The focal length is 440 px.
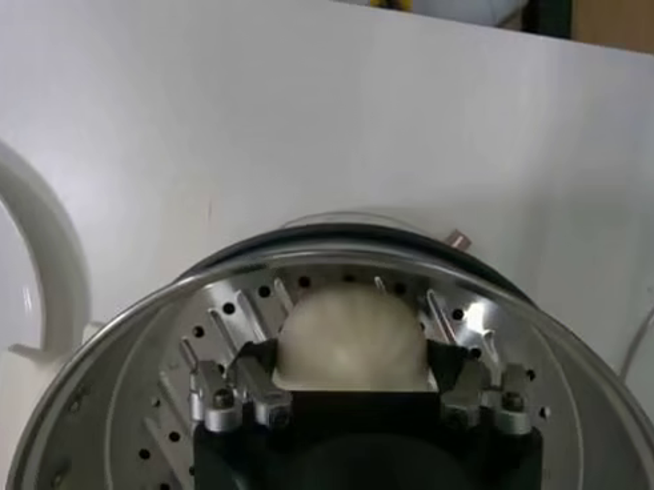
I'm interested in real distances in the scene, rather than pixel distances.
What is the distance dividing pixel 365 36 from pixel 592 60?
18.5 cm

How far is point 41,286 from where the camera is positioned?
38.6 cm

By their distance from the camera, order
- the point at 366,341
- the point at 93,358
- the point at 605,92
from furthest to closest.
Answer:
the point at 605,92 > the point at 366,341 > the point at 93,358

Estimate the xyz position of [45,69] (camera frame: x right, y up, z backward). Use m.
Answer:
(-0.237, 0.148, -0.374)

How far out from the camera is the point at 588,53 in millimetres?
355

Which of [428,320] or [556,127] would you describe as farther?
[556,127]

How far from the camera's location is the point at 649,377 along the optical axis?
1.262 ft

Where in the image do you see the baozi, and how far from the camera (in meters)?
(349, 333), 0.230 meters

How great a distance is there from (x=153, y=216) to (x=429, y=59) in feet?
0.89

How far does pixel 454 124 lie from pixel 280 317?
228 millimetres

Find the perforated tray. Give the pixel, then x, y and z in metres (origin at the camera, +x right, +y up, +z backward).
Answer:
(141, 414), at (-0.109, -0.100, -0.260)

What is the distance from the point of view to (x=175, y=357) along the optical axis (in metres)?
0.25

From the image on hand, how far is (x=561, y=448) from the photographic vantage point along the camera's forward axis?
0.25 m

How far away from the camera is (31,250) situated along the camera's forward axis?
1.243ft

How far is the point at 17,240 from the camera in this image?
38.1 centimetres

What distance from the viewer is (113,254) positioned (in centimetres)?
39.9

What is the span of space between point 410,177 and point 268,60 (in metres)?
0.15

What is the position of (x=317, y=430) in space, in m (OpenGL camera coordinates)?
(-0.003, -0.063, -0.148)

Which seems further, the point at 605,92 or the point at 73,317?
the point at 73,317
